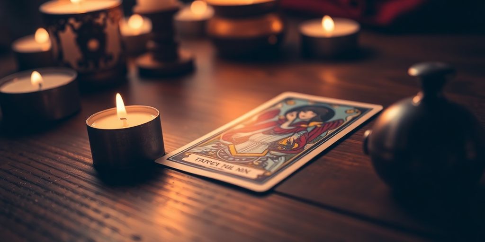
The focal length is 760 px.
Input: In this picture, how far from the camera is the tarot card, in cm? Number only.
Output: 42
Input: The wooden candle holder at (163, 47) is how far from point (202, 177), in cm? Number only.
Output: 20
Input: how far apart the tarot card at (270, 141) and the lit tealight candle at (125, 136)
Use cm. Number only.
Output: 8
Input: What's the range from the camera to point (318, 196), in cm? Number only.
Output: 36
